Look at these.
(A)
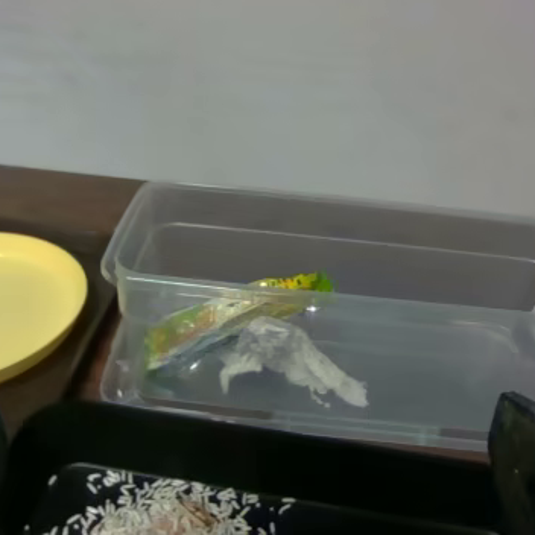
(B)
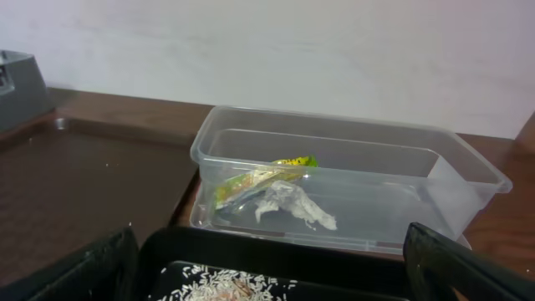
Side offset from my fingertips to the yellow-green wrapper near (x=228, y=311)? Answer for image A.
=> left 0.2 inches
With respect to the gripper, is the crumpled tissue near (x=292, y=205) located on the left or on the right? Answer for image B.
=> right
